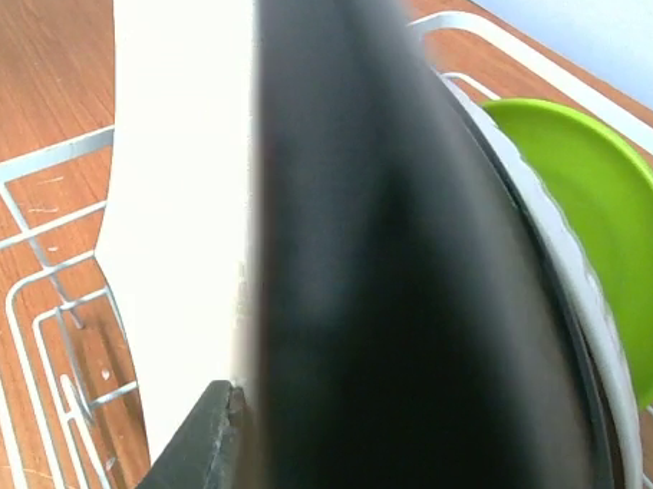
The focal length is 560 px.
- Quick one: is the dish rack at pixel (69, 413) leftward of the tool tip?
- yes
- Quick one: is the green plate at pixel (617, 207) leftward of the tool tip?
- no
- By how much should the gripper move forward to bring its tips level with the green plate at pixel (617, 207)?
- Roughly 12.0 cm ahead of the tips.
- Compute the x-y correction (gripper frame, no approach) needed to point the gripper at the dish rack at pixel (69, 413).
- To line the gripper up with the dish rack at pixel (69, 413) in its own frame, it should move 11.1 cm left and 15.7 cm down.
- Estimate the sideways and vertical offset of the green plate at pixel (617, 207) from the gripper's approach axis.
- Move the gripper 12.7 cm right and 2.3 cm down.
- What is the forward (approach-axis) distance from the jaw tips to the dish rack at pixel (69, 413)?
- Roughly 13.9 cm.
